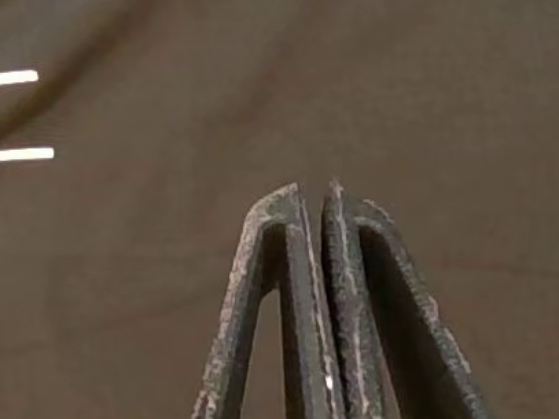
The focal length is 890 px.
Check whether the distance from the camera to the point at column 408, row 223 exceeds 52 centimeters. nope
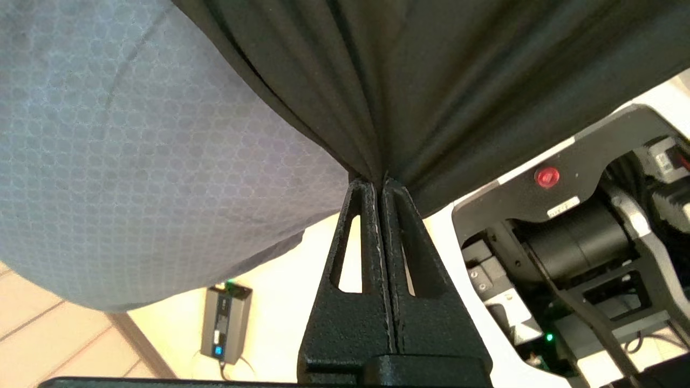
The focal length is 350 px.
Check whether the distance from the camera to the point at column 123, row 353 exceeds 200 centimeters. nope
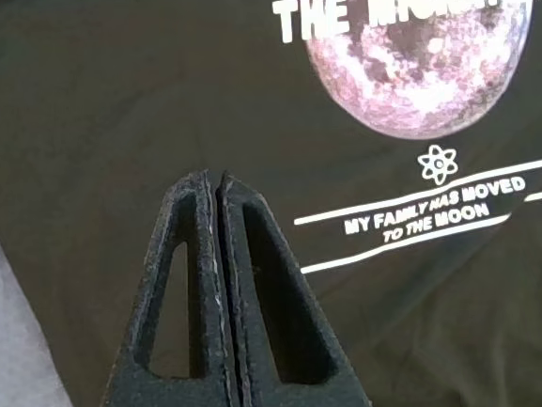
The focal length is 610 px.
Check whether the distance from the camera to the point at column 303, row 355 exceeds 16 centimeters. nope
